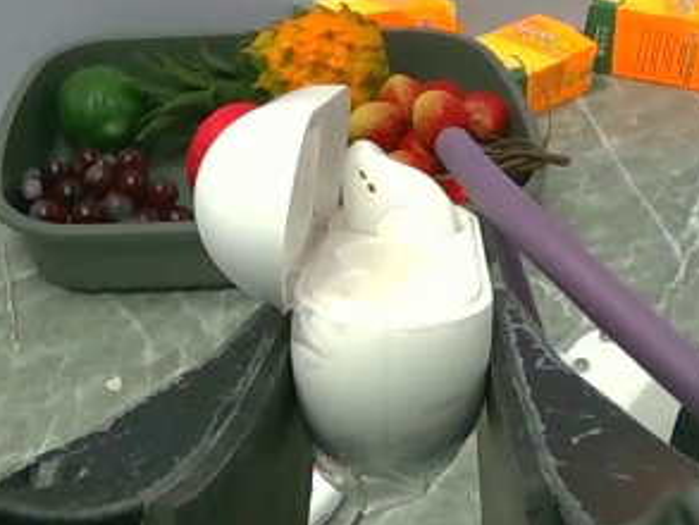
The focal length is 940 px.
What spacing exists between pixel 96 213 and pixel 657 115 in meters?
0.468

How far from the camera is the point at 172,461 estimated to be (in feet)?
0.269

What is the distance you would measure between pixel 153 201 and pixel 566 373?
51.4 cm

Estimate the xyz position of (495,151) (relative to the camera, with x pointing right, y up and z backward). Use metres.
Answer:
(0.098, 0.074, -0.616)

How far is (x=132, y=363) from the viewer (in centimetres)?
55.1

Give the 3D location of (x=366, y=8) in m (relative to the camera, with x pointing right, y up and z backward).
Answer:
(0.015, 0.214, -0.776)

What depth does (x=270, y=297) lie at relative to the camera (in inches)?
4.37

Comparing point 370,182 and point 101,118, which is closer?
point 370,182

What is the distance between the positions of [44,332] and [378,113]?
0.820 feet

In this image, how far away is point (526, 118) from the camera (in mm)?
650

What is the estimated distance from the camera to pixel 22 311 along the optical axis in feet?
1.921

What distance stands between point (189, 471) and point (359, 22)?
0.628m

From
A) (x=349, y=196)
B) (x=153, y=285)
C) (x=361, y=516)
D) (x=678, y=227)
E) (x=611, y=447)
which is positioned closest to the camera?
(x=611, y=447)

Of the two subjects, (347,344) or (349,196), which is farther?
(349,196)

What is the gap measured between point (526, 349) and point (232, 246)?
3.6cm

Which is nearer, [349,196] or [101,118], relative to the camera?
[349,196]

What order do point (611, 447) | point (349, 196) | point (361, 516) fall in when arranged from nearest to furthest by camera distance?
point (611, 447) < point (349, 196) < point (361, 516)

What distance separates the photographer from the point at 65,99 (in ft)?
2.229

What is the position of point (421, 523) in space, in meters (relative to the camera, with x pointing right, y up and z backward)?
(0.036, -0.128, -0.468)

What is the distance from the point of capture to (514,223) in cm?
13.4

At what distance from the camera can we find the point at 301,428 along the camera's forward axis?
11.7cm

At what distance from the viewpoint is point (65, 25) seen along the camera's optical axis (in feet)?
2.416

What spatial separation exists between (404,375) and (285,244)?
0.020 m
